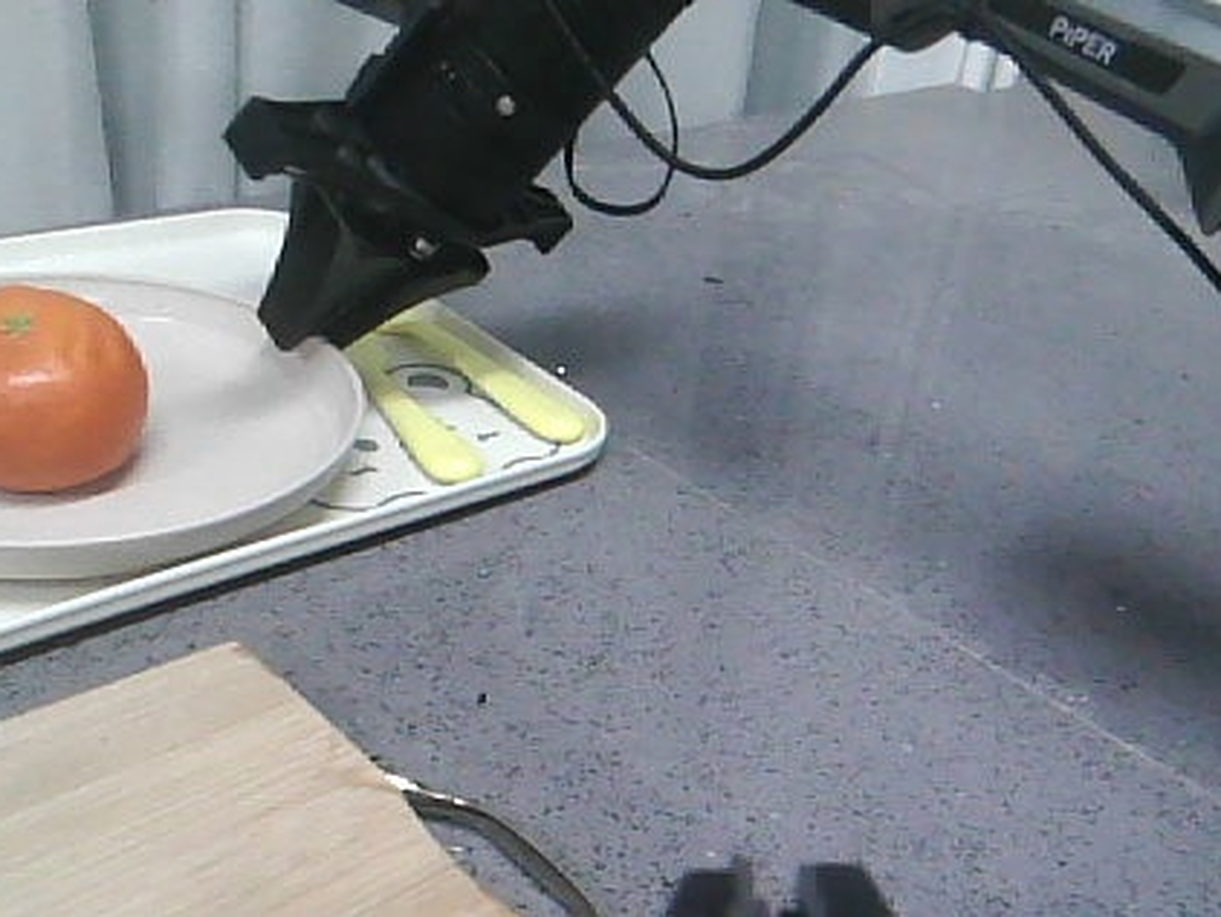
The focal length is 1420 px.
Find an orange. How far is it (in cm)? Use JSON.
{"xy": [21, 377], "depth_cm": 45.3}
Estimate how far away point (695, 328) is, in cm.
70.5
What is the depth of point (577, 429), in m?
0.577
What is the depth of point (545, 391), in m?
0.596
